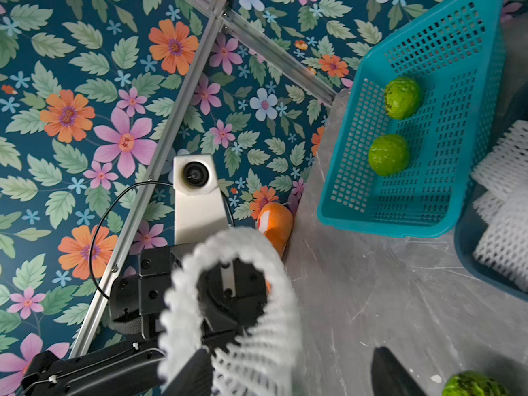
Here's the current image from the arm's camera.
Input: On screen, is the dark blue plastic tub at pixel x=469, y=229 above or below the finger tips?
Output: above
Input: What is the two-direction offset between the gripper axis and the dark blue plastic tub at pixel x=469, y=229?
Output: 8.7 inches right and 3.2 inches down
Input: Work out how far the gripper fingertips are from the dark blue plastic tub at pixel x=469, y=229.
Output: 12.7 inches
